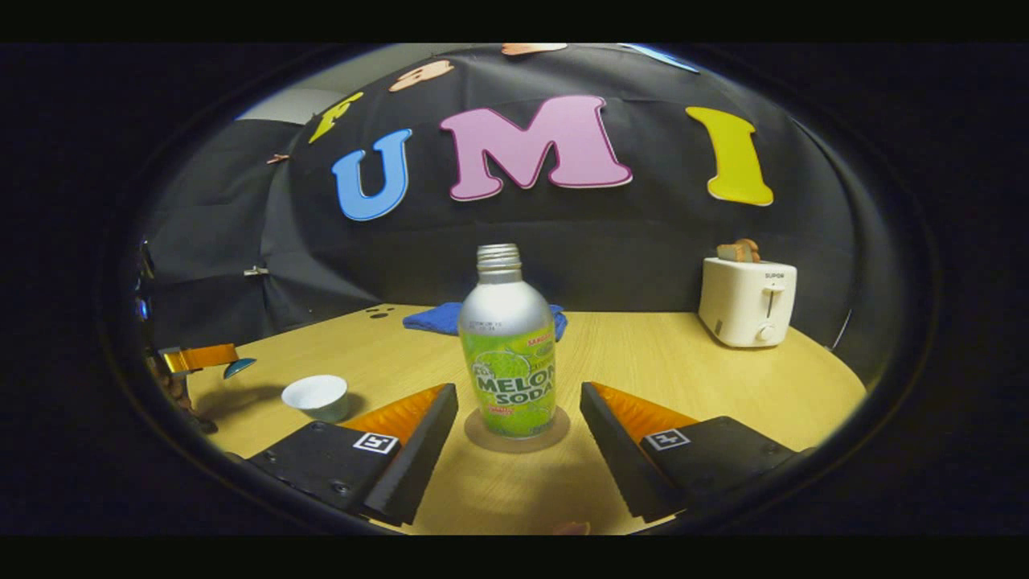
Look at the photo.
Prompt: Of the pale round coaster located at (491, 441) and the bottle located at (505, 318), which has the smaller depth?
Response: Pretty sure it's the bottle.

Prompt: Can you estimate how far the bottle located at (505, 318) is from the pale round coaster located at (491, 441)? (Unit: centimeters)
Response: Straight line: 12.8 centimeters.

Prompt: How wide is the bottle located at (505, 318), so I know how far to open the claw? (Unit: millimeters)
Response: Maybe 59 millimeters.

